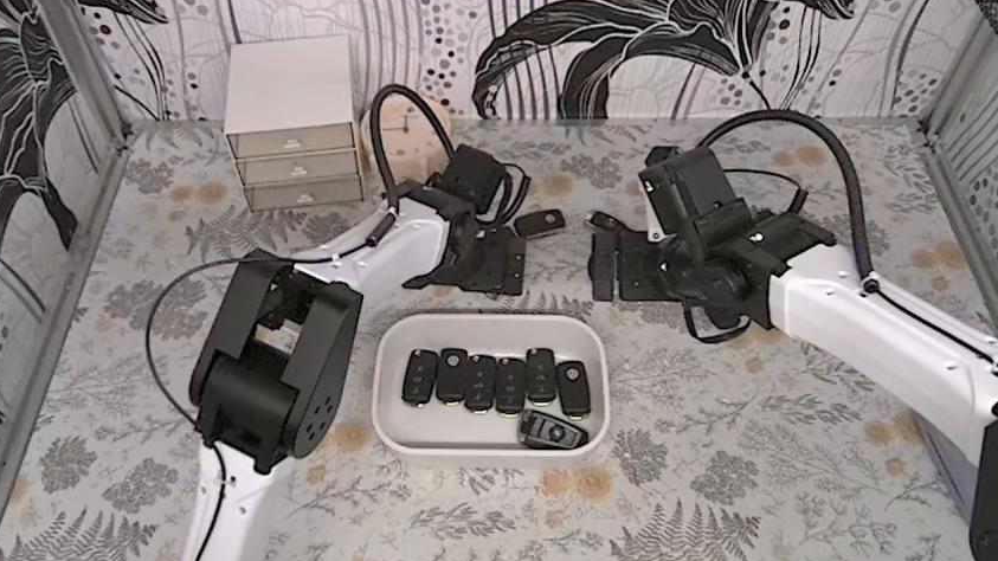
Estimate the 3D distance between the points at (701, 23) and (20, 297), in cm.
92.7
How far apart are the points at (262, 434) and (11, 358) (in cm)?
57.9
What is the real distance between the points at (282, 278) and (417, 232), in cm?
14.5
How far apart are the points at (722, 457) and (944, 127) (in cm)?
64.7
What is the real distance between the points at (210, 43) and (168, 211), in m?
0.231
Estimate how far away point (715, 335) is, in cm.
74.6
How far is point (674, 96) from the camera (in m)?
1.248
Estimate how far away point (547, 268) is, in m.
1.078
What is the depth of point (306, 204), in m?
1.125
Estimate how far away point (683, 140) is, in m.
1.224
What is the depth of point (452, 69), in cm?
120.3
